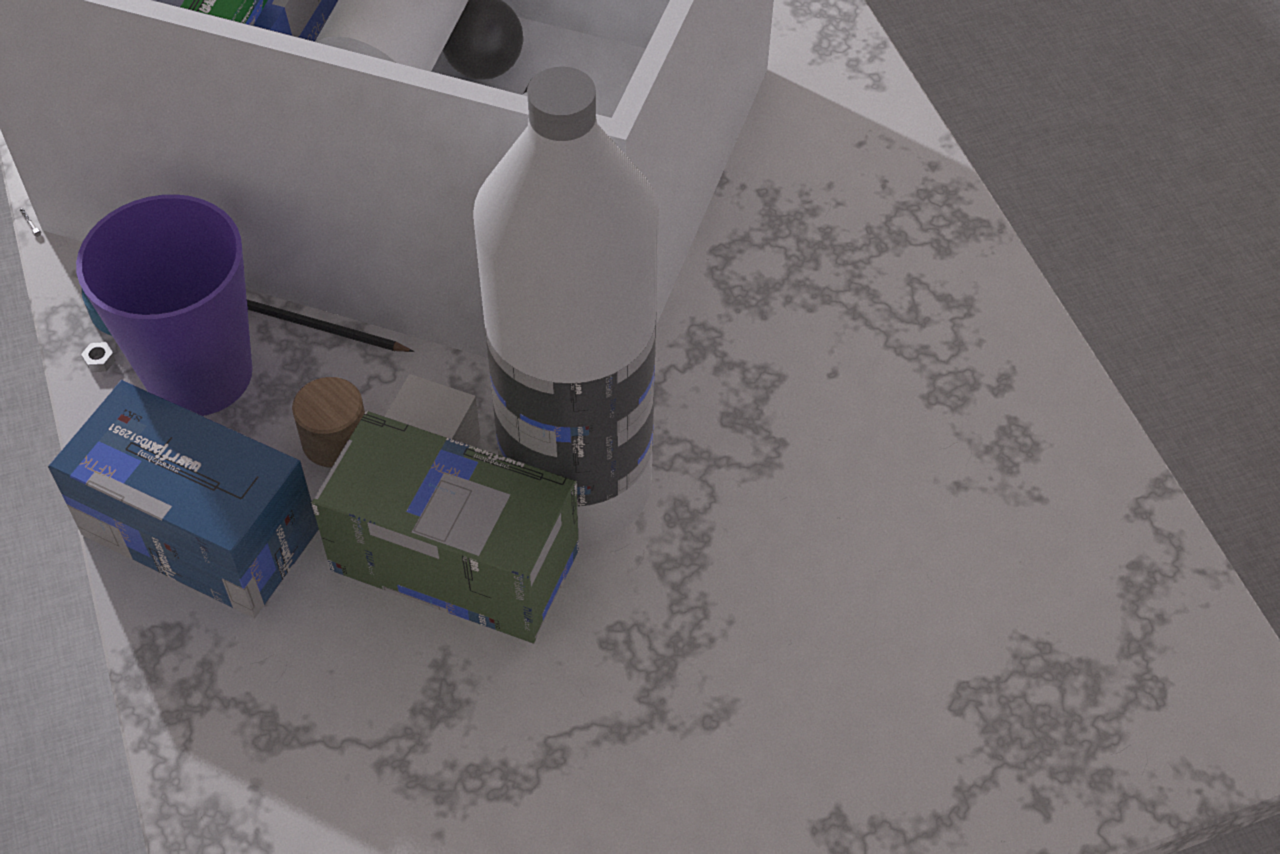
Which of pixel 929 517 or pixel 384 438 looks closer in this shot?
pixel 384 438

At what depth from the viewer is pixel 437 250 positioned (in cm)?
98.7

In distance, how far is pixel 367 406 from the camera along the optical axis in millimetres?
1035

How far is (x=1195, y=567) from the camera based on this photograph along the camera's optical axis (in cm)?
97.6

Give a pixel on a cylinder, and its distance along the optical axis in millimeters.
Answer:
(326,417), 984 millimeters

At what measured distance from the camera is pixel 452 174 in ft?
3.043

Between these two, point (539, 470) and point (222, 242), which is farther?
point (222, 242)

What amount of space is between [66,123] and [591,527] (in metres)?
0.391

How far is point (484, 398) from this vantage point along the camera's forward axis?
1.039m

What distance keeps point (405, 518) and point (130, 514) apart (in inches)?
5.90

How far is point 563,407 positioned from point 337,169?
205mm

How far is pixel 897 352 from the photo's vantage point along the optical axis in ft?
3.484

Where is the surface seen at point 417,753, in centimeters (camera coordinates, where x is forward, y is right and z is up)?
(90.7, -11.7, -17.2)

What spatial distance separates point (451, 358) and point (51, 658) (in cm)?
112.4

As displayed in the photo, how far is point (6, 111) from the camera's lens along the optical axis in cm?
102.0

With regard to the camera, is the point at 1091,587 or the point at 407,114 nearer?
the point at 407,114

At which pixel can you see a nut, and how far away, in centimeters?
(97,351), 105.2 centimeters

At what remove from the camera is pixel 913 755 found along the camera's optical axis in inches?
35.78

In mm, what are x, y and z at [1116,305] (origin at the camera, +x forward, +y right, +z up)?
(2292, 635, 162)
